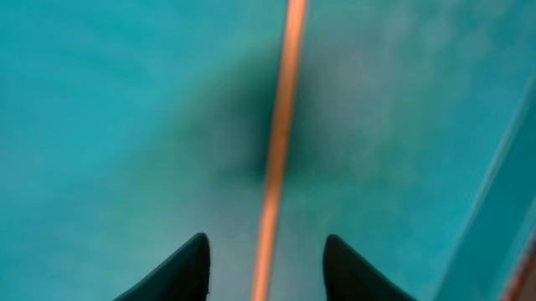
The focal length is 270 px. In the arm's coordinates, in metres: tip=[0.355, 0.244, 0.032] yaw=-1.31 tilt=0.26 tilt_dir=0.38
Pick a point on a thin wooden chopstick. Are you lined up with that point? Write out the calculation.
Thin wooden chopstick: at (276, 150)
Going straight down, the gripper lands at: (267, 212)
Gap right in the picture ~ 0.004 m
Gap up in the picture ~ 0.029 m
Picture right, in the arm's axes = (cos(yaw), sin(yaw)) = (cos(-1.31), sin(-1.31)) = (0.258, -0.966)
Picture up, in the arm's axes = (-sin(yaw), cos(yaw)) = (0.966, 0.258)
Move = gap right * picture right + gap up * picture up = 0.004 * (0.258, -0.966) + 0.029 * (0.966, 0.258) = (0.029, 0.004) m
Goal = tip + move = (0.355, 0.244) + (0.029, 0.004) = (0.384, 0.248) m
Distance to move = sqrt(0.029**2 + 0.004**2) = 0.029 m
Lined up (within 0.02 m)? 0.029 >= 0.02, so no
